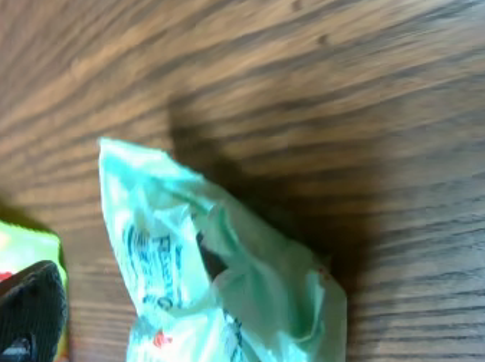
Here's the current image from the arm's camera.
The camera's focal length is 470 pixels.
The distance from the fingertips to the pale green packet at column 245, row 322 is 1.2 cm.
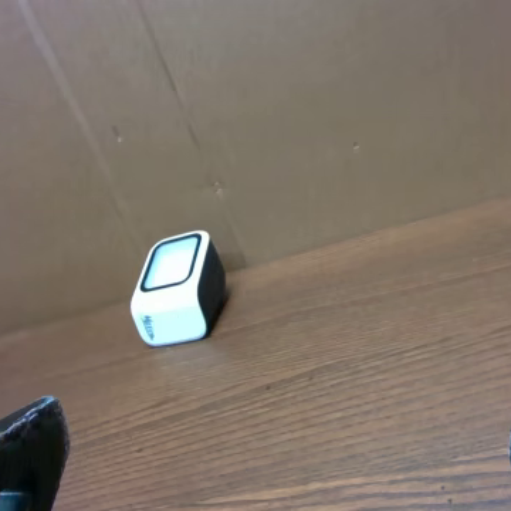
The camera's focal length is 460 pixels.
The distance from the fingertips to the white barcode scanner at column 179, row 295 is 43.4 cm.
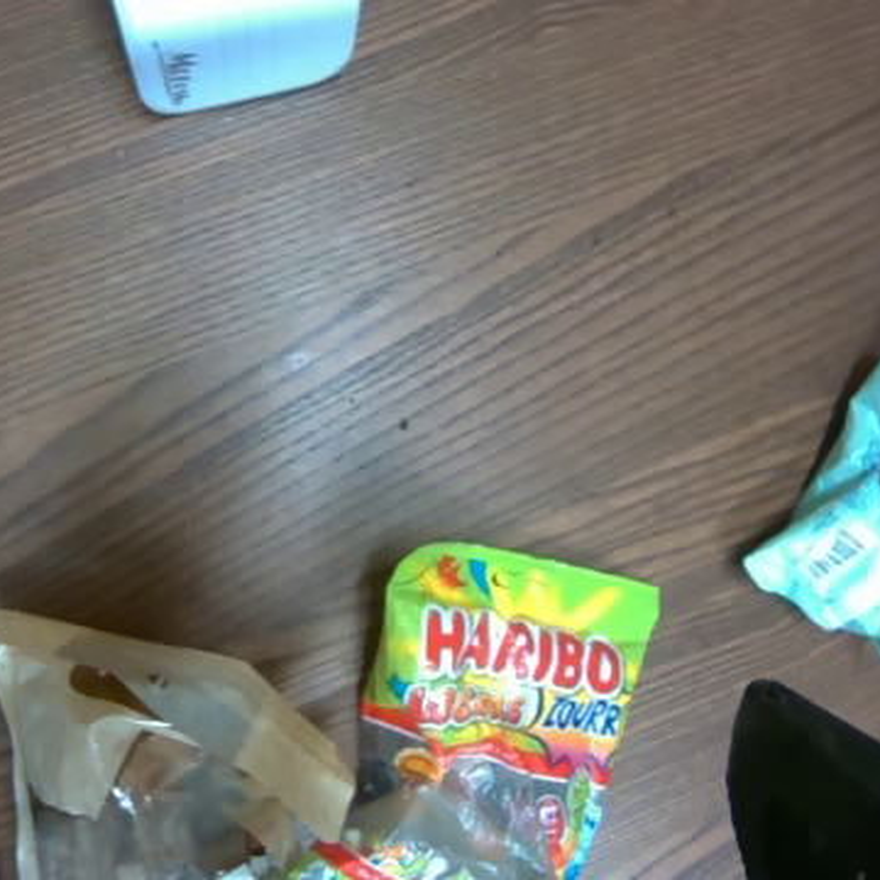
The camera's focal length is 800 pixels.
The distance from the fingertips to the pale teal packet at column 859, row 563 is 33.7 cm.
